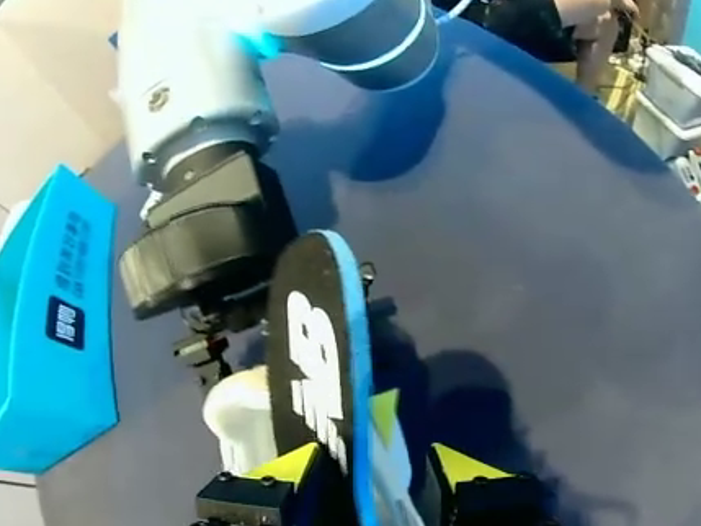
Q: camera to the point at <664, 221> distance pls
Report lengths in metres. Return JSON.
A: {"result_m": 0.212}
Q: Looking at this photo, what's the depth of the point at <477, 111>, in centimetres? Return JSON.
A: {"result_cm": 32.7}
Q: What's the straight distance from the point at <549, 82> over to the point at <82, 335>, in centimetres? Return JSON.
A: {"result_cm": 61.6}
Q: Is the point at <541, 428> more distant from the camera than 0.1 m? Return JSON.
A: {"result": true}
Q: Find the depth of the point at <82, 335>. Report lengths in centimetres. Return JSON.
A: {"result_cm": 30.2}
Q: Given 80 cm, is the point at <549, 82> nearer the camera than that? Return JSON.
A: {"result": true}
